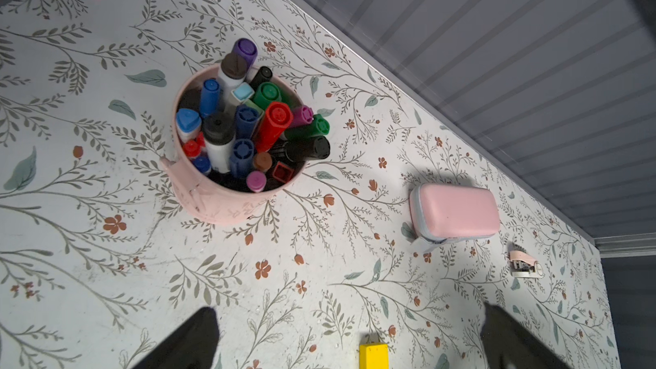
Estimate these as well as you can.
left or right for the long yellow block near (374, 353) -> Right
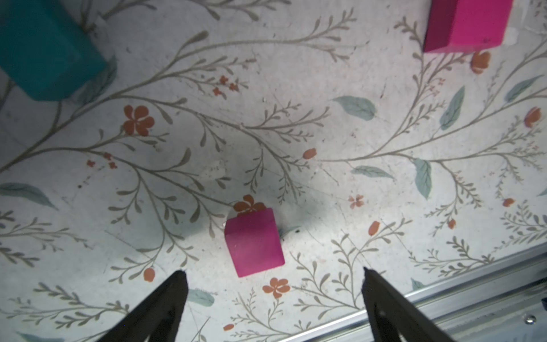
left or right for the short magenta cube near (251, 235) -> Left
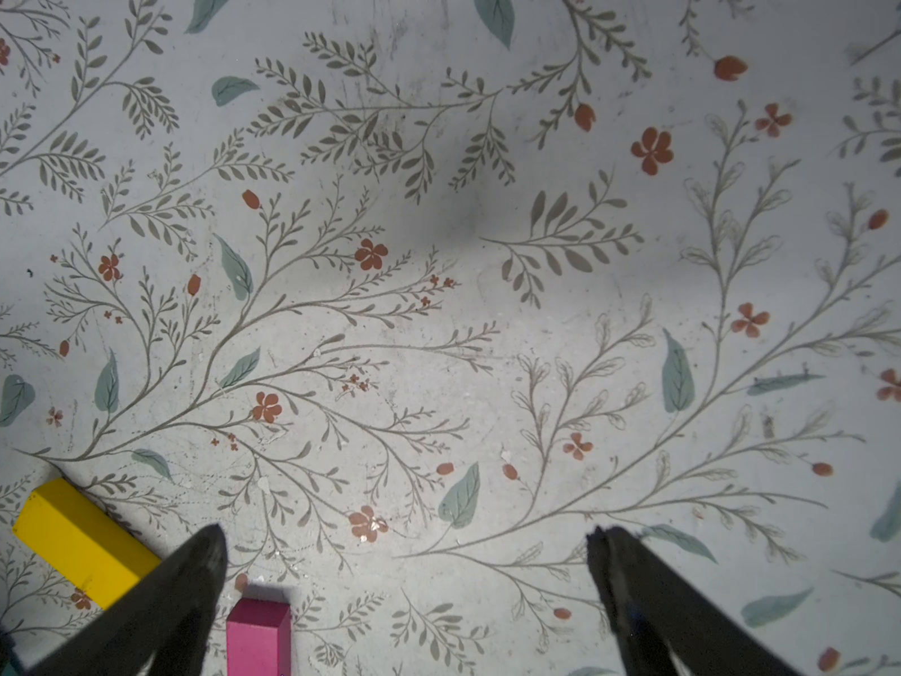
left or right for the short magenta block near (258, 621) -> Left
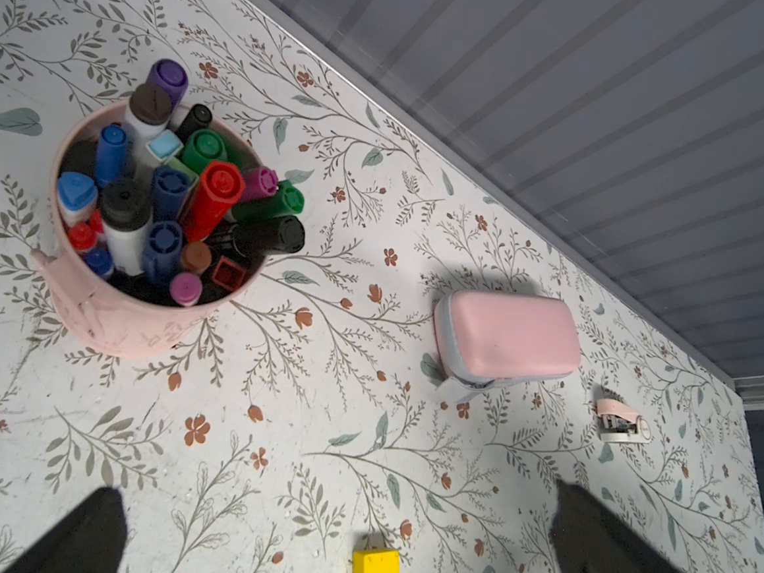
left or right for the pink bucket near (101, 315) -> Left
